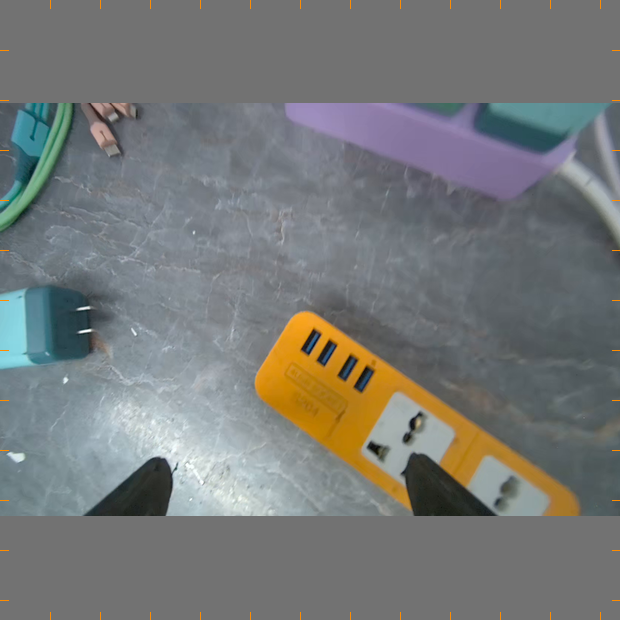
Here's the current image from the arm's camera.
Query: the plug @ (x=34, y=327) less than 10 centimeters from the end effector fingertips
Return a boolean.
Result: False
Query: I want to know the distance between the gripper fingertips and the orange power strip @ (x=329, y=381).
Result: Approximately 4.4 centimeters.
